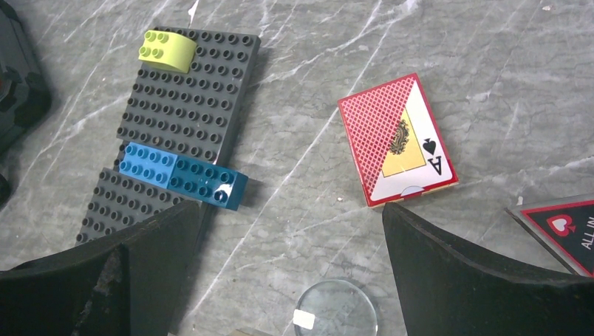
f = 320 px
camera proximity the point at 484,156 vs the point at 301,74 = point at 484,156
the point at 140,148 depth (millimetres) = 304
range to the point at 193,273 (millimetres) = 293
